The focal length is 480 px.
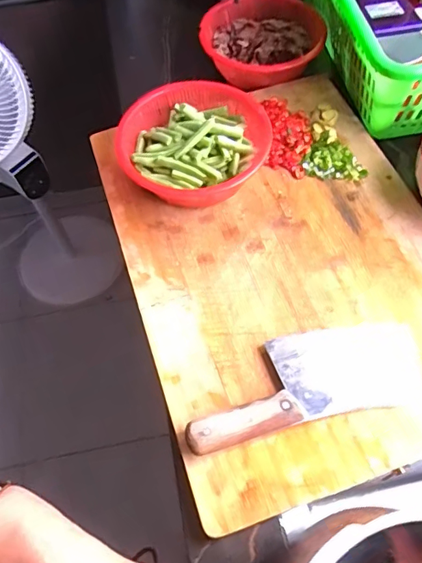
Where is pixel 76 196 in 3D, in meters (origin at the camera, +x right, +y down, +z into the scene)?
(-0.417, -0.262, 1.475)

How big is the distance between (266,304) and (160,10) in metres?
0.645

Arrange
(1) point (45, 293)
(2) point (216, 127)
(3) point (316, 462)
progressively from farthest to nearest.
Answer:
(1) point (45, 293), (2) point (216, 127), (3) point (316, 462)

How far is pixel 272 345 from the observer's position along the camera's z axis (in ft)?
1.530

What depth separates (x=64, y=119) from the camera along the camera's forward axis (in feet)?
4.450

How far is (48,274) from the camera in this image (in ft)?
4.571

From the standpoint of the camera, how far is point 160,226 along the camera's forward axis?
549mm

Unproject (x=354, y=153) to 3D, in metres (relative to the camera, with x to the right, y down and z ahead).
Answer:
(0.173, -0.154, 0.574)

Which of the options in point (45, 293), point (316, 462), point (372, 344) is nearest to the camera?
point (316, 462)

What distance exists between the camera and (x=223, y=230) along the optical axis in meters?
0.542

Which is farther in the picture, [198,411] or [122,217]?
[122,217]

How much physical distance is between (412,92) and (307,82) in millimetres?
169

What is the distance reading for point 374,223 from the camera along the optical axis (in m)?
0.539

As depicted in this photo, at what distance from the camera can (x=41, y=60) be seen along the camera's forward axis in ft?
3.711

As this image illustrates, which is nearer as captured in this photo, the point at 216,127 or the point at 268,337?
the point at 268,337

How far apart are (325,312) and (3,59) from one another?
2.158ft

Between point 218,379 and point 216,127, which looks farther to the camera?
point 216,127

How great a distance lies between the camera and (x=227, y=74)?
2.132 ft

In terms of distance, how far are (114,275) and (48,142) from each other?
0.446 meters

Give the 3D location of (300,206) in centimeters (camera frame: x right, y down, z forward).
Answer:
(10.4, -8.7, 55.4)

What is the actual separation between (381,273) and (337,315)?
0.241 ft

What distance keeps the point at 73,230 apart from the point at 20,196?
21.3 cm

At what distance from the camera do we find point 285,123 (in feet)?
1.955
